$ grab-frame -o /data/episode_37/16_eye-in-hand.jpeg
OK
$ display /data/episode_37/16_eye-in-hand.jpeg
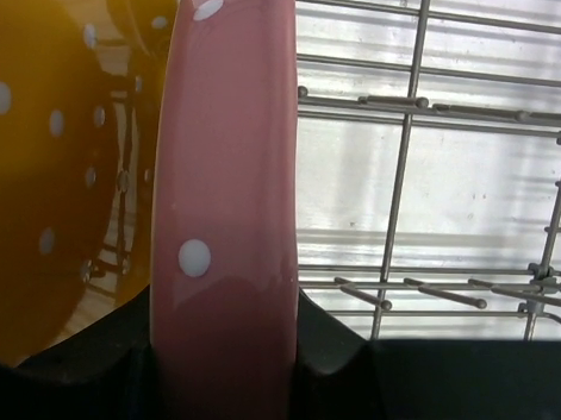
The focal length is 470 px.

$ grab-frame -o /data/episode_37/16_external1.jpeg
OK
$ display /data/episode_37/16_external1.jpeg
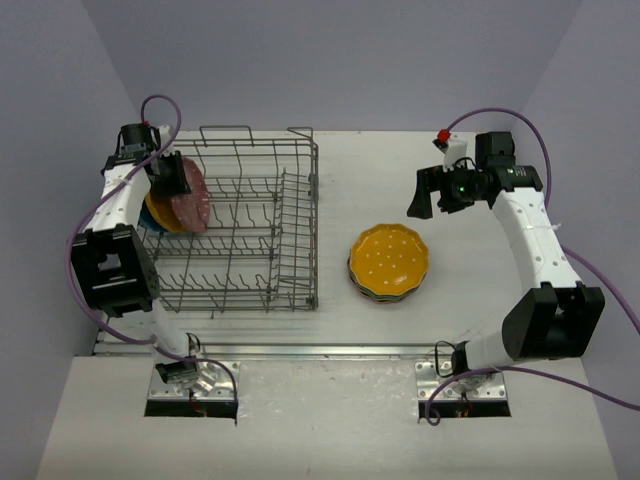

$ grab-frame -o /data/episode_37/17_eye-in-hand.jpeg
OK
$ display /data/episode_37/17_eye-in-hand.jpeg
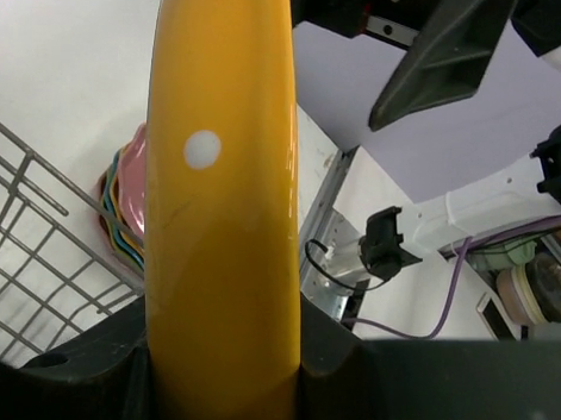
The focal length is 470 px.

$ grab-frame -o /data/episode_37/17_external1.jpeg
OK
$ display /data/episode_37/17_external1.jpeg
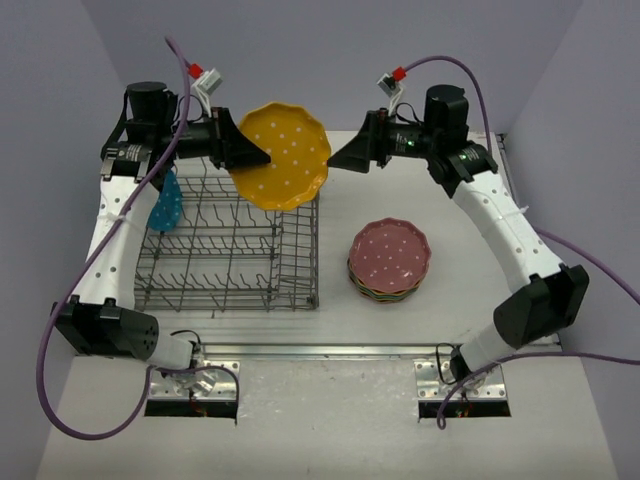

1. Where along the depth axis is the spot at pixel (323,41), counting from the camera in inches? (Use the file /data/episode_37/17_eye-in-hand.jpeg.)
33.2 inches
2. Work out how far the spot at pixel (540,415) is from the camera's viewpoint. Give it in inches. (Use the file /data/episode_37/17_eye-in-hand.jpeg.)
1.3 inches
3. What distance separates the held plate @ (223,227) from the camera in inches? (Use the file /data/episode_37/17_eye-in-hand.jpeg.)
2.9 inches
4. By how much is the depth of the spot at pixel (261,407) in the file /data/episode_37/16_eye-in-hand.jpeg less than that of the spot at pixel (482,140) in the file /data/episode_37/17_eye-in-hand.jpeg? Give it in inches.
31.7 inches
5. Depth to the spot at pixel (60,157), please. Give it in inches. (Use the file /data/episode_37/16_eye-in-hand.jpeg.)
5.3 inches
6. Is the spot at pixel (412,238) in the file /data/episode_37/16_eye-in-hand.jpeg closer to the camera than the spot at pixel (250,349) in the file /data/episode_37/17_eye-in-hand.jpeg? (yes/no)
no
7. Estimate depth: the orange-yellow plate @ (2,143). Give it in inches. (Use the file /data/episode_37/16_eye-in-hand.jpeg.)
4.3 inches
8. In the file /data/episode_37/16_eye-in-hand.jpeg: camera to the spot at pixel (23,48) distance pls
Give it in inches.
4.4 inches
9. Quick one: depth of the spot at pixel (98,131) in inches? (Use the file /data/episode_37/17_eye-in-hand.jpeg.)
22.8 inches
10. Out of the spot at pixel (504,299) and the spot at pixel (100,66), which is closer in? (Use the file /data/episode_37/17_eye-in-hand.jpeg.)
the spot at pixel (100,66)
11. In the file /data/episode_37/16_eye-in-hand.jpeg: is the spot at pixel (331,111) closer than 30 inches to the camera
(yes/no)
yes
